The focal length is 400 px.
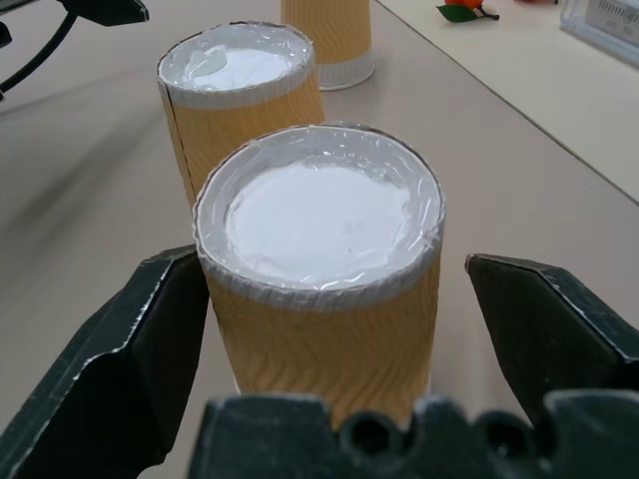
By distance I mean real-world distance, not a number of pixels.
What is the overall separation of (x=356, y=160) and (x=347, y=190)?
0.010 meters

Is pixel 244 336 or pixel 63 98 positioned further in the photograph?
pixel 63 98

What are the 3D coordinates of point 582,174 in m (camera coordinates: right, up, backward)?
(0.147, 0.034, -0.215)

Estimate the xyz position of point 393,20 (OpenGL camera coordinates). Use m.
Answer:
(0.077, 0.209, -0.381)

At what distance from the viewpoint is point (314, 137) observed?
100mm

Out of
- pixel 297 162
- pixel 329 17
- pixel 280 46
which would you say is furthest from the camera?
pixel 329 17

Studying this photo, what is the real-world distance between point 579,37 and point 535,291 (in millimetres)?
360

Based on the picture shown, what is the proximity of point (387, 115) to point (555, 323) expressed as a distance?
22.0cm

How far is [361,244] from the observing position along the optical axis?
7.7 centimetres

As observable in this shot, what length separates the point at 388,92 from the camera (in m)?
0.286

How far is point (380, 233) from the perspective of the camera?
0.079m

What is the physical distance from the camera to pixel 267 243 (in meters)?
0.074

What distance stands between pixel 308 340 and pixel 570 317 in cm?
4.5

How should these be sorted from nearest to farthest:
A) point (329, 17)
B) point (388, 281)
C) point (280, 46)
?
1. point (388, 281)
2. point (280, 46)
3. point (329, 17)

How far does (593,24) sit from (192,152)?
35.3cm

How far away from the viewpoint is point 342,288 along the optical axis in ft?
0.228

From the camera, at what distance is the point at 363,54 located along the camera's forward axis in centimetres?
28.6

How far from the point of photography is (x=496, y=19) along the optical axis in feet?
1.211

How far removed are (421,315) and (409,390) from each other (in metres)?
0.017

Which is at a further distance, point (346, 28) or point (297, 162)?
point (346, 28)

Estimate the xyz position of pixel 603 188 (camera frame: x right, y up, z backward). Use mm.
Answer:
(152, 25, -207)

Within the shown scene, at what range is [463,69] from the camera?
306 mm

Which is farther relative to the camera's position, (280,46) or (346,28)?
(346,28)
